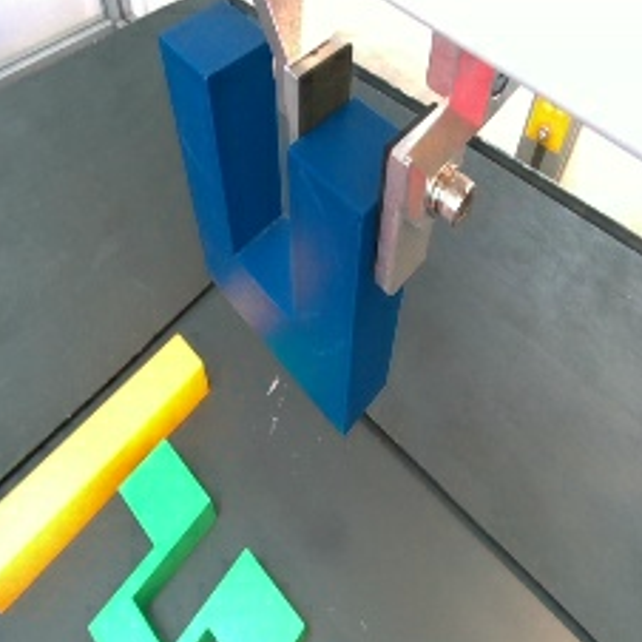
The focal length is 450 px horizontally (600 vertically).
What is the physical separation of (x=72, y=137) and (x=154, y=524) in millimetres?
269

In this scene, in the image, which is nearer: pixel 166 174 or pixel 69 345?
pixel 69 345

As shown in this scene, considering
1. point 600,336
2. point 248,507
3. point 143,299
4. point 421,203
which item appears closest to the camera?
point 421,203

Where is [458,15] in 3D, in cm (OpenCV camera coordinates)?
(2.3, -3.9, 7.4)

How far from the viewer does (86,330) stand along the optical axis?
413mm

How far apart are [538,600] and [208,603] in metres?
0.250

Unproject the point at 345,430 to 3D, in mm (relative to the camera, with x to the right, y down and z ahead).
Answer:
(11, 37, 201)

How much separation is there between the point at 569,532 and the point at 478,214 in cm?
19.7

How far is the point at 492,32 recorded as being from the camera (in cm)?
7.1

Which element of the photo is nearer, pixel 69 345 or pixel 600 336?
pixel 600 336

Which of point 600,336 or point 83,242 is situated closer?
point 600,336

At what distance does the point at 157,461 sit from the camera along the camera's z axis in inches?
14.25

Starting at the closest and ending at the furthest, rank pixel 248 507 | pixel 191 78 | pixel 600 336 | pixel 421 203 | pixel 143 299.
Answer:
pixel 421 203, pixel 191 78, pixel 600 336, pixel 248 507, pixel 143 299

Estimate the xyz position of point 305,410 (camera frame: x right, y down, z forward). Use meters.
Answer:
(-0.014, 0.063, 0.420)

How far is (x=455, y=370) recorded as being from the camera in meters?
0.373

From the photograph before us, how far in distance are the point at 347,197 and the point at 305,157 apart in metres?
0.019

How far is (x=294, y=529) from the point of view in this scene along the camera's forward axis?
367mm

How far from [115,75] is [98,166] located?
0.069m

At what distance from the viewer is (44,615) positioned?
33.5cm

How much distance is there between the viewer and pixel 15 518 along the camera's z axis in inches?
13.04

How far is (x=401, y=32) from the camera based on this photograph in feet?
1.659

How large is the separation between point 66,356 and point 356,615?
0.990 ft

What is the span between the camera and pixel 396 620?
13.24 inches
